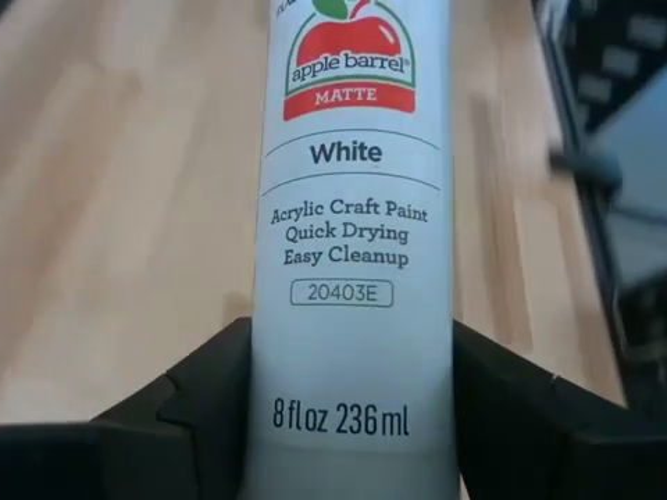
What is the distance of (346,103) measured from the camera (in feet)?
0.293

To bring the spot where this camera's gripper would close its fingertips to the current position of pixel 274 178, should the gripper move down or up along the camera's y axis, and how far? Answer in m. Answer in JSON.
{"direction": "up", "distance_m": 0.035}

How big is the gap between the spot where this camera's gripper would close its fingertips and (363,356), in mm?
31

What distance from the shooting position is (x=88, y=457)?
3.6 centimetres

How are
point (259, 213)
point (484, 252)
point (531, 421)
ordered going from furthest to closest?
point (484, 252) → point (259, 213) → point (531, 421)

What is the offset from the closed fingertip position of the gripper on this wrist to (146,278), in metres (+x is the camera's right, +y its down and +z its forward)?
(-0.103, -0.005, 0.121)

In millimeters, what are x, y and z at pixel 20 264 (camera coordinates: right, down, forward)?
(-158, 7, 218)

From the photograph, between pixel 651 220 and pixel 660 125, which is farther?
pixel 660 125

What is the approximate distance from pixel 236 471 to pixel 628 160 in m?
2.088

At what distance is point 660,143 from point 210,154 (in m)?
2.181

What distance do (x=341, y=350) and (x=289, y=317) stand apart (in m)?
0.012

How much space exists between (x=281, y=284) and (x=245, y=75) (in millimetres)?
274

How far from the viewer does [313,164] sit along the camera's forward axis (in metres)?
0.088

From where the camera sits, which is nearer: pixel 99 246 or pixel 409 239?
pixel 409 239

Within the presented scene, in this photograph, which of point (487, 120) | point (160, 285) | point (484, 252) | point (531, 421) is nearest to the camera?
point (531, 421)

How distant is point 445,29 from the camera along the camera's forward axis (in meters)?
0.105

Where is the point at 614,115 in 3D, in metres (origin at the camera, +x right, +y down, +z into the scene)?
(0.387, -0.185, 0.634)

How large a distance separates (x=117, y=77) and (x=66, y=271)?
14.5 centimetres

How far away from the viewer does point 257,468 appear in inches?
3.16

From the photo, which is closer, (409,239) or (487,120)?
(409,239)

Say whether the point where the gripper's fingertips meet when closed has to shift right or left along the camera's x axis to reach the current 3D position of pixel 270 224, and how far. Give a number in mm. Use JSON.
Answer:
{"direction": "left", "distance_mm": 18}

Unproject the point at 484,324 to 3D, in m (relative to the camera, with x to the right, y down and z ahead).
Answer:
(0.087, 0.043, 0.264)

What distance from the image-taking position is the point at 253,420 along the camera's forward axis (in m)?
0.084

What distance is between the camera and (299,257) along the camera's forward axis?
8.5 centimetres

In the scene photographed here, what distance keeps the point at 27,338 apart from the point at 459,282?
23.2 cm

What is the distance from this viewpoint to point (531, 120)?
1.216ft

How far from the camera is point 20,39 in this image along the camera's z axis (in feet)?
0.950
